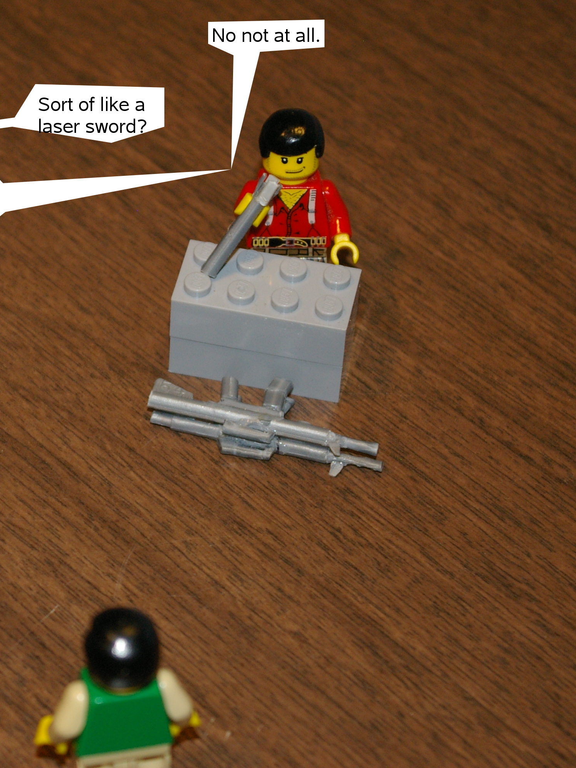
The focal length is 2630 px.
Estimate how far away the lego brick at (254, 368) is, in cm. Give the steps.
Edges: (169, 354), (340, 385)
True span ≈ 3.2 cm
Apparent span = √((340 - 169)² + (385 - 354)²) = 174 px
Depth = focal length · true span / apparent span = 2630 · 3.2 / 174 = 48.4 cm
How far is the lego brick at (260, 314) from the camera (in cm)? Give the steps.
Edges: (174, 287), (351, 318)
True span ≈ 3.3 cm
Apparent span = √((351 - 174)² + (318 - 287)²) = 180 px
Depth = focal length · true span / apparent span = 2630 · 3.3 / 180 = 48.2 cm
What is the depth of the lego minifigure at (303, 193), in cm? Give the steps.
Edges: (278, 109), (322, 261)
True span ≈ 2.9 cm
Apparent span = √((322 - 278)² + (261 - 109)²) = 158 px
Depth = focal length · true span / apparent span = 2630 · 2.9 / 158 = 48.3 cm
